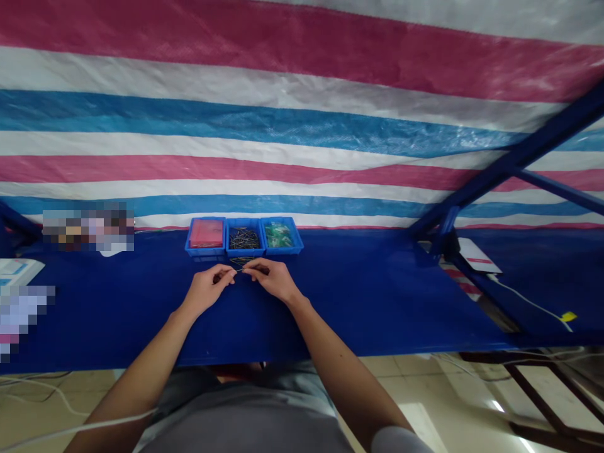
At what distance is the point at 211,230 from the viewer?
1.580ft

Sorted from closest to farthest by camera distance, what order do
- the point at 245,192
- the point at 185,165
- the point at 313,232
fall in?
the point at 185,165 < the point at 245,192 < the point at 313,232

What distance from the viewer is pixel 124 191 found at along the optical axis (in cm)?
38.5

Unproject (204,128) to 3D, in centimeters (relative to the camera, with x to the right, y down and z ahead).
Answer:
(-18.4, -25.1, 34.4)

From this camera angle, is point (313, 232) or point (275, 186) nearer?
point (275, 186)

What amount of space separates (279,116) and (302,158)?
0.368ft

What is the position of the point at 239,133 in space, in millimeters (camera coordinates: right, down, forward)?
(-120, -240, 364)

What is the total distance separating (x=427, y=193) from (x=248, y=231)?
0.490 meters

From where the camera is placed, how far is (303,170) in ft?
1.543

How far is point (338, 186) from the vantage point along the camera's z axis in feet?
1.840

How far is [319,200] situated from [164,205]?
0.425m

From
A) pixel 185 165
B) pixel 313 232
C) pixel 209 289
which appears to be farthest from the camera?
pixel 313 232

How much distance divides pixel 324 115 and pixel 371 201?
33.5 centimetres

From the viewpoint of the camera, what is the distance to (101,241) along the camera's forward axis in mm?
366

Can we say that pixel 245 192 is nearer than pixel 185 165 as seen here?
No

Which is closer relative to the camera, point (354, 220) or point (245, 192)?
point (245, 192)

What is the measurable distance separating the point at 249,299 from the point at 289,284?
0.323 feet

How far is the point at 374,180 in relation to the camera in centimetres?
56.0

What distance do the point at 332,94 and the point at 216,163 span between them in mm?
268

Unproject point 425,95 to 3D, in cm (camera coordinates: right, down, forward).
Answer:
(18.4, -26.8, 36.3)

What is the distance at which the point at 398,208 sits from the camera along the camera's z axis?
652 mm

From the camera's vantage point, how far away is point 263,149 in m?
0.402

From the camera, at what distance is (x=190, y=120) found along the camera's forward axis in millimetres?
325
